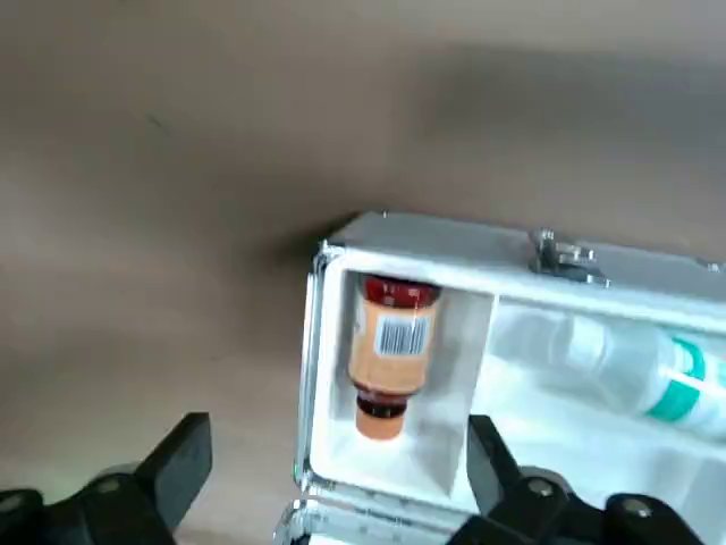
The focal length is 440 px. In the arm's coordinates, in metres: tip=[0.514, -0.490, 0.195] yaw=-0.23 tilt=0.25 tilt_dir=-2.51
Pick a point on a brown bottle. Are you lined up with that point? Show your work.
Brown bottle: pixel (386, 372)
Spot straight below the gripper: (375, 332)
Offset right in the picture ≈ 0.006 m
Offset up in the picture ≈ -0.023 m
Picture right, in the arm's axes = (cos(yaw), sin(yaw)) = (cos(-0.23), sin(-0.23)) = (0.974, -0.228)
Picture up, in the arm's axes = (-sin(yaw), cos(yaw)) = (0.228, 0.974)
Move = offset right × picture right + offset up × picture up = 0.006 × (0.974, -0.228) + (-0.023) × (0.228, 0.974) = (0.001, -0.024) m
New position = tip + move = (0.514, -0.490) + (0.001, -0.024) = (0.515, -0.514) m
Length of the move = √(0.001² + (-0.024)²) = 0.024 m
Lined up (within 0.02 m)? 0.024 ≥ 0.02, so no
